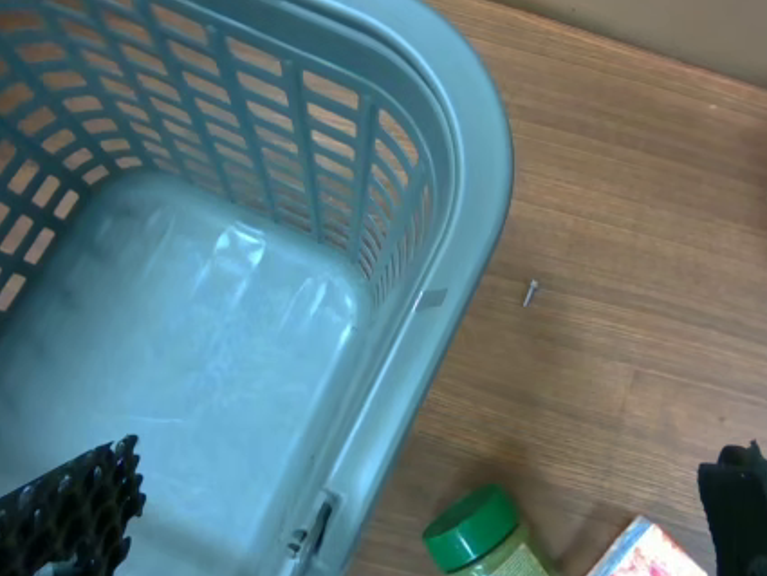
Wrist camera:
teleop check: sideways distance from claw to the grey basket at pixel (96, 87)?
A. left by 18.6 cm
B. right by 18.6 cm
A. left by 18.6 cm
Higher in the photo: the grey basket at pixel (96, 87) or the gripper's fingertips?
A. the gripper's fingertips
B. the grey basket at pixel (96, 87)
B. the grey basket at pixel (96, 87)
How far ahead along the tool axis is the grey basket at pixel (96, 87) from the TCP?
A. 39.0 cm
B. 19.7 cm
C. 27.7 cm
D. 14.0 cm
C. 27.7 cm
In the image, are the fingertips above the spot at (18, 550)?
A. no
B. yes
B. yes
